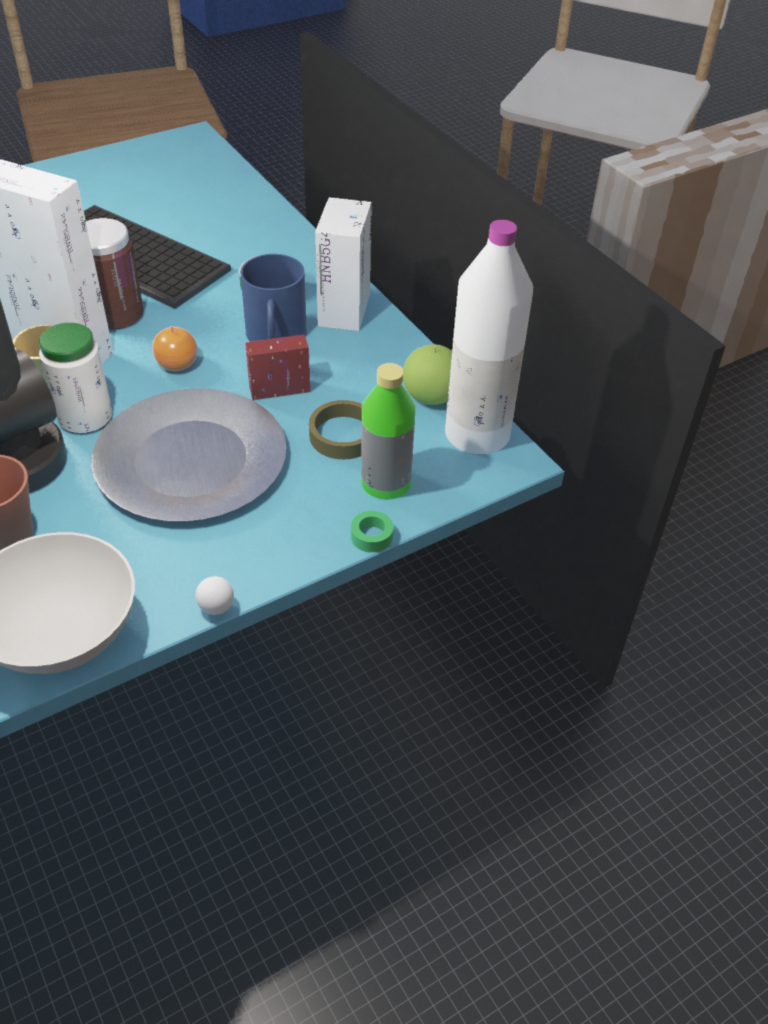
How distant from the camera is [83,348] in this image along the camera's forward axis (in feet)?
4.131

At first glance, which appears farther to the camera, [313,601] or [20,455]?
[313,601]

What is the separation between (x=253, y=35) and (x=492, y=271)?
3153mm

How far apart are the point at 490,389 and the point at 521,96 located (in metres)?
1.548

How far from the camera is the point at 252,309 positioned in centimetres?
143.8

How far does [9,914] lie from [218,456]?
0.821 meters

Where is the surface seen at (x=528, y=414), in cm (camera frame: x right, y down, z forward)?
(25.0, -16.8, 175.4)

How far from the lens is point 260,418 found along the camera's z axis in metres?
1.357

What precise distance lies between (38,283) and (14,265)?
3.8cm

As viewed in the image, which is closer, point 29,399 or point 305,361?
point 29,399

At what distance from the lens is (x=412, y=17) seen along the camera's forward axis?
4003 millimetres

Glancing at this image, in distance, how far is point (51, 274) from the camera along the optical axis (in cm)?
132.1

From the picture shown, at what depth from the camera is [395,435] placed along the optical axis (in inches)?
47.26

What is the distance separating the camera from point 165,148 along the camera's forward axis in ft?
6.177

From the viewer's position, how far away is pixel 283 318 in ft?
4.730

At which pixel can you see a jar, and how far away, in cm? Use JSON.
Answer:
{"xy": [116, 272], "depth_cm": 143.3}

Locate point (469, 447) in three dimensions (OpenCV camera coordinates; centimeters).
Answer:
(11.2, -8.5, 133.5)

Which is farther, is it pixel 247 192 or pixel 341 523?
pixel 247 192
